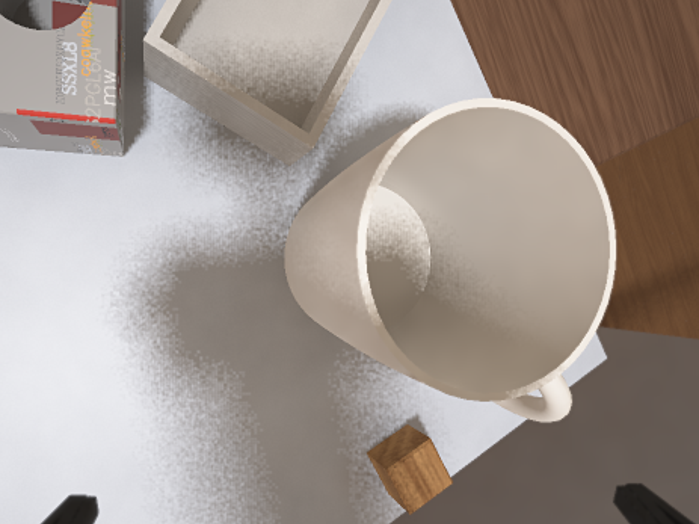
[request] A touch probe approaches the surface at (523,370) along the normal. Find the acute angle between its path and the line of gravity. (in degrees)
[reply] 89
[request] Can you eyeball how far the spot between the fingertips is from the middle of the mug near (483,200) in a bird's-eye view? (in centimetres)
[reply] 8.1
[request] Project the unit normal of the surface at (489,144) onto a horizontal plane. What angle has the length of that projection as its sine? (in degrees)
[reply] 88
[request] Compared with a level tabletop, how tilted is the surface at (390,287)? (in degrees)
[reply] 0
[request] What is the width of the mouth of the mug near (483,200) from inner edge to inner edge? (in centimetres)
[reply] 8.8
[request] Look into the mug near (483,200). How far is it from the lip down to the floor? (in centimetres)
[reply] 10.8
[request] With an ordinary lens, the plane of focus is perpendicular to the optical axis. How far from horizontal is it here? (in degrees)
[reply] 21
